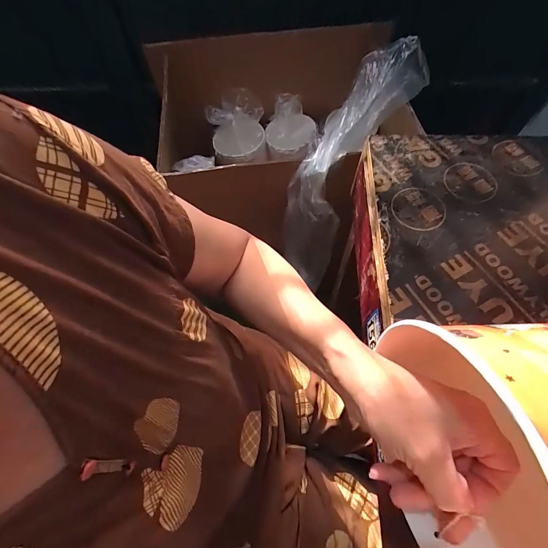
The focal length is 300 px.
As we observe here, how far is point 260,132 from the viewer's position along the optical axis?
0.94 m

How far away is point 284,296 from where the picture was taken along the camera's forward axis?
294 millimetres

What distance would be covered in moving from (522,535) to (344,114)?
1.976 ft

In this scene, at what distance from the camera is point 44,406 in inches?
6.42

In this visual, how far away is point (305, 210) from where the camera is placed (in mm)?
592

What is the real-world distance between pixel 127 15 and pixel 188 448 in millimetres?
902

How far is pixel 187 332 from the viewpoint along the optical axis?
0.814ft

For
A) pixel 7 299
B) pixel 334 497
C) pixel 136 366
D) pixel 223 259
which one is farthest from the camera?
pixel 334 497

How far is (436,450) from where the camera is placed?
0.595 ft

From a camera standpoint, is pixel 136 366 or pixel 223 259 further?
pixel 223 259

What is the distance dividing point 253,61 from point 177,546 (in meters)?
1.02

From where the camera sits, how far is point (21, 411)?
15.5cm

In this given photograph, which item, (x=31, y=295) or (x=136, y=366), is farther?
(x=136, y=366)

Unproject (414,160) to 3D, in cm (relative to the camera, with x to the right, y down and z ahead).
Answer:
(18.7, -15.1, 39.4)

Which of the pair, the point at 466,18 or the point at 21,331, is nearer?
the point at 21,331

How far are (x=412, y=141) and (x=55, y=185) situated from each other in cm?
41.4

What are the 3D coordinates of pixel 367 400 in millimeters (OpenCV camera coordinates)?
(64, 87, 203)

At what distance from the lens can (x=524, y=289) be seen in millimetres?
308

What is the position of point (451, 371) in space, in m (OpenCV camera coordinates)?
(0.130, 0.071, 0.216)

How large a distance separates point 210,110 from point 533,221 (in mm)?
830

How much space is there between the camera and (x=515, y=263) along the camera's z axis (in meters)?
0.32

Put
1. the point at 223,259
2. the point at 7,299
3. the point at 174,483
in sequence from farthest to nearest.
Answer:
the point at 223,259 → the point at 174,483 → the point at 7,299

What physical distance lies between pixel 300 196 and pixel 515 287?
38.8cm
